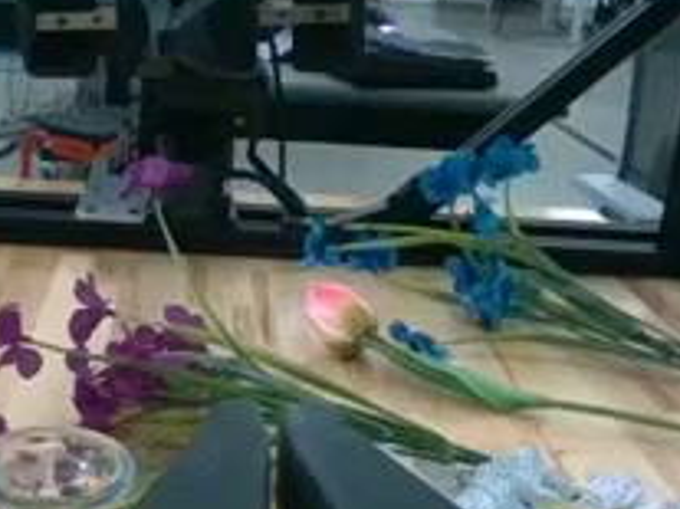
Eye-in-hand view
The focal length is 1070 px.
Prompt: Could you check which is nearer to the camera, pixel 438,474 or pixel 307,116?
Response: pixel 438,474

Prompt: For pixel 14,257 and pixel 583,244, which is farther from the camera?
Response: pixel 583,244

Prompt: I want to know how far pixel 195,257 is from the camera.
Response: approx. 73.2 centimeters

